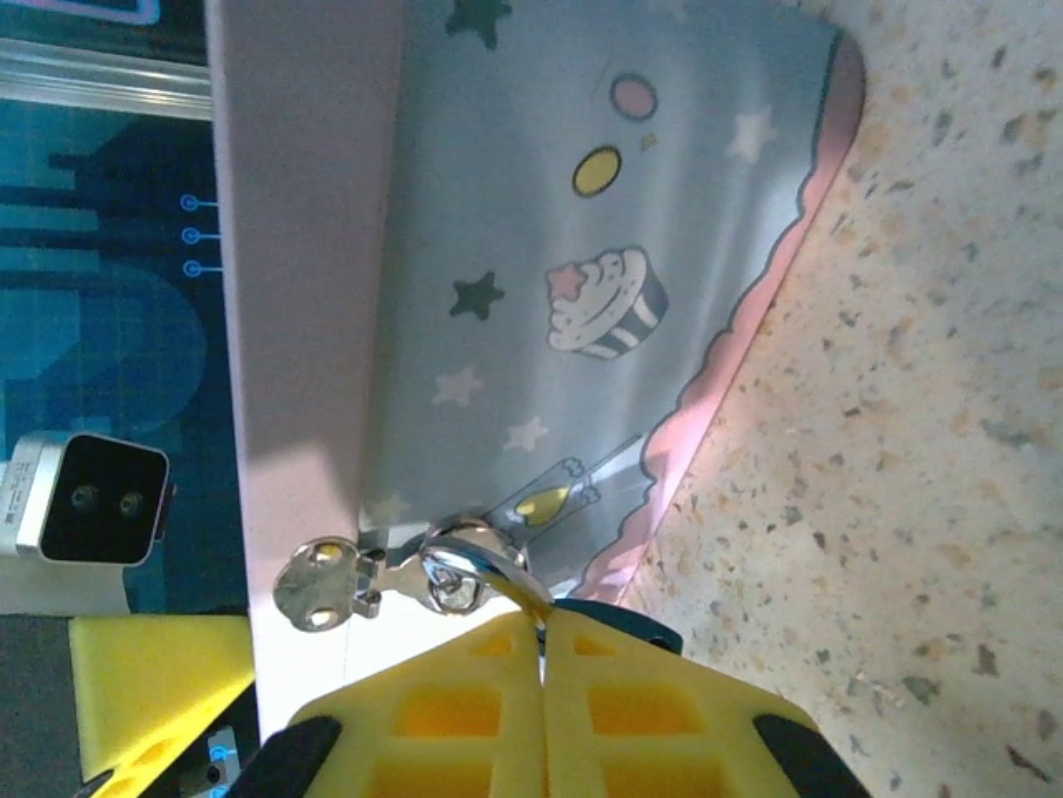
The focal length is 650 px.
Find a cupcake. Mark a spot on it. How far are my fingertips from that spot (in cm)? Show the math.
Where the fingertips would meet: at (543, 647), depth ≈ 9.3 cm
Cupcake: at (607, 306), depth ≈ 8.6 cm
Ahead = object depth − fingertip depth = 8.6 − 9.3 = -0.7 cm
Right of the fingertips ≈ 0.8 cm
Down from the fingertips ≈ -4.8 cm
Straight-line distance = √(ahead² + right² + down²) = √((-0.7)² + 0.8² + (-4.8)²) = 4.9 cm
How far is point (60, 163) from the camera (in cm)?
65.9
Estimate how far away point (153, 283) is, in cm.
68.1
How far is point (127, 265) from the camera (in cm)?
67.3
